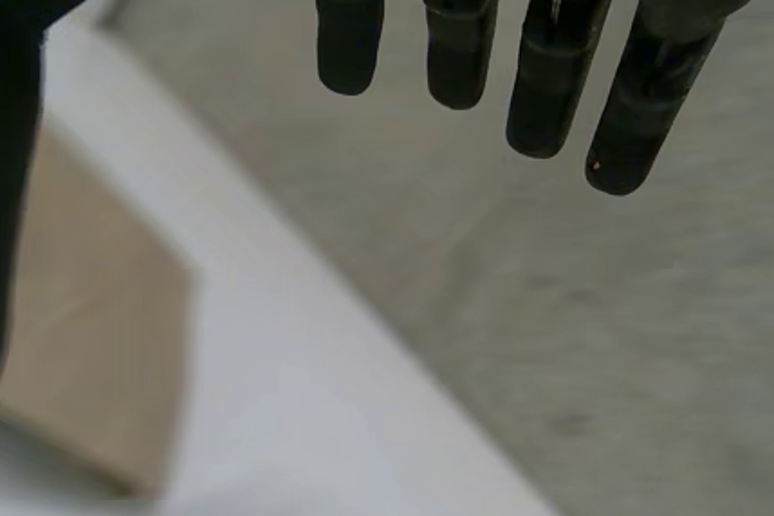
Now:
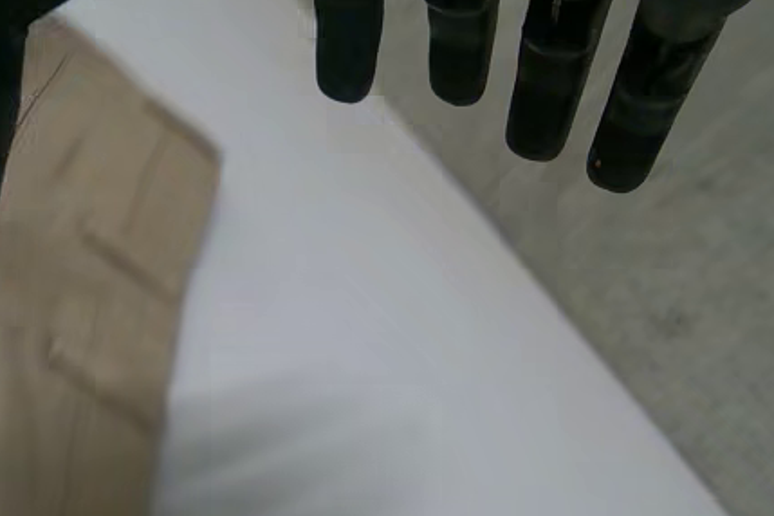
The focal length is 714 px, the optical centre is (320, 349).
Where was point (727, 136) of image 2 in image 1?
[601, 254]
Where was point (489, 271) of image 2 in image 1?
[399, 383]
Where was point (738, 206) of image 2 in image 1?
[617, 316]
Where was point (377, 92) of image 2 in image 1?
[284, 213]
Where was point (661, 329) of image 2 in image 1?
[560, 428]
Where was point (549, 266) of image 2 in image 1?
[454, 372]
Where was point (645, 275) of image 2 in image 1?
[541, 379]
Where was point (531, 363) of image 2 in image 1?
[444, 473]
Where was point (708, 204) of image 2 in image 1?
[590, 314]
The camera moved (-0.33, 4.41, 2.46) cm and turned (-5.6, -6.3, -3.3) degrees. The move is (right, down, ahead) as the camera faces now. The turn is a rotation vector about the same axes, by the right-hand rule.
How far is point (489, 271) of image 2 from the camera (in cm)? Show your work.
Match in image 1: (399, 383)
Lens distortion: small
Without the rotation = (399, 383) rotated by (5.6, 6.3, 3.3) degrees = (480, 320)
Disparity in y = 320 - 271 = 49 px
Pixels from centre = 320 - 349 = -29 px
Depth = (focal length × move down - pixels from centre × move ahead) / disparity = (714 × 4.41 - (-29) × 2.46) / 49 = (3148.74 - (-71.34)) / 49 = 3220.08 / 49 = 65.7 cm
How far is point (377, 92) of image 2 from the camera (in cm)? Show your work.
Match in image 1: (284, 213)
Lens distortion: small
Without the rotation = (284, 213) rotated by (5.6, 6.3, 3.3) degrees = (373, 139)
Disparity in y = 139 - 92 = 47 px
Pixels from centre = 139 - 349 = -210 px
Depth = (focal length × move down - pixels from centre × move ahead) / disparity = (714 × 4.41 - (-210) × 2.46) / 47 = (3148.74 - (-516.6)) / 47 = 3665.34 / 47 = 78.0 cm
